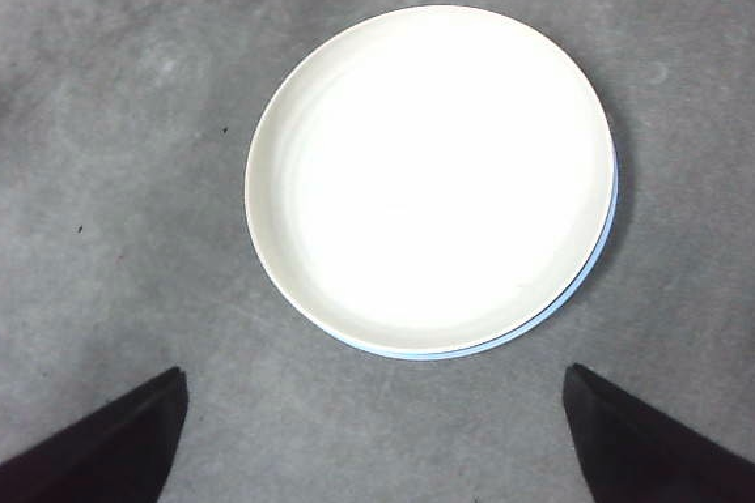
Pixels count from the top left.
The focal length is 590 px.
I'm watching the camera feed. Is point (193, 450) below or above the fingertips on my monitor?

below

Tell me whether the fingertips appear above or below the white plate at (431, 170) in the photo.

below

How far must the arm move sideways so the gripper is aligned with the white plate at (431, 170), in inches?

right by 1.3 inches

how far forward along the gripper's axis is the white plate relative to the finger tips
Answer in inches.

9.7 inches

